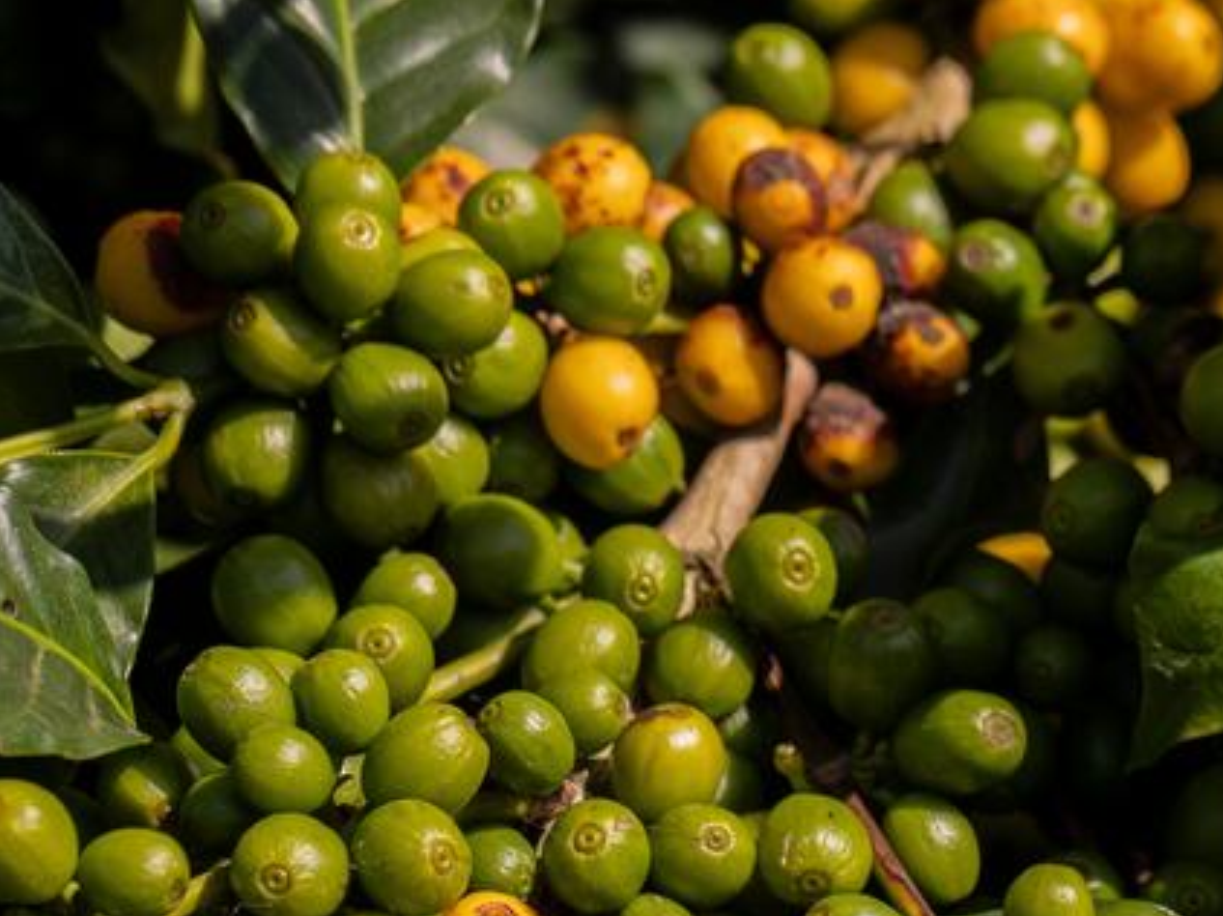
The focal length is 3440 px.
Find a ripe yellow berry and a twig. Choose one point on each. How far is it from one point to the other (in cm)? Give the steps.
Ripe yellow berry: pixel (598, 401), depth ~ 39.1 cm
Twig: pixel (734, 482), depth ~ 41.0 cm
Difference across the image ~ 1.7 cm
Depth difference = 41.0 - 39.1 = 1.9 cm
Straight-line distance = sqrt(difference across the image**2 + depth difference**2) = sqrt(1.7**2 + 1.9**2) = 2.5 cm
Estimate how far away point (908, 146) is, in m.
0.440
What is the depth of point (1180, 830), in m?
0.387
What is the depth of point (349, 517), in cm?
38.2
